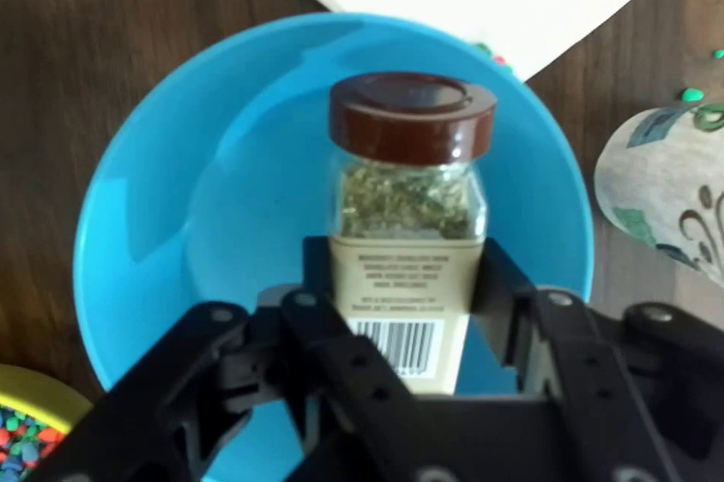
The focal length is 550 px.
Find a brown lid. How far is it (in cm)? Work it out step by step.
Pixel: (411, 119)
Opposite edges: (330, 112), (491, 125)
Size in pixels = √((491 - 330)² + (125 - 112)²) = 162 px
Real size ≈ 4.1 cm
Distance from the camera = focal length · real size / size in pixels = 550 · 4.1 / 162 = 13.9 cm
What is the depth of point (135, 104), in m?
0.23
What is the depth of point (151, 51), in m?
0.23
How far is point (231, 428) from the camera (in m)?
0.12
